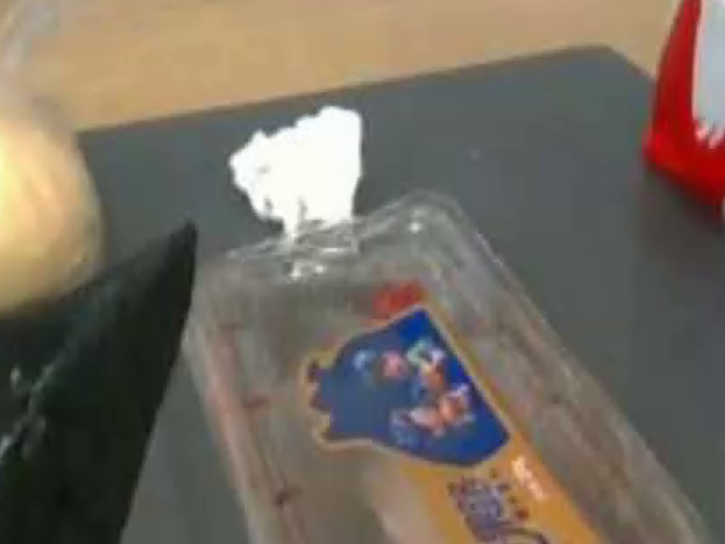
Prompt: Relative to the camera, is pixel column 465, row 52 farther off than pixel column 676, row 509? Yes or no?
Response: Yes

Prompt: Relative to the camera, is pixel column 591, row 80 farther off than pixel column 601, row 468? Yes or no?
Response: Yes

Prompt: Relative to the camera, is pixel column 126, row 170 farther off than pixel column 312, row 59? Yes or no?
Response: No

Prompt: In this picture, how far from the camera is pixel column 509, row 66?
Response: About 540 mm

Prompt: What's the 3D distance pixel column 601, row 468 to pixel column 509, row 66?
Response: About 294 mm

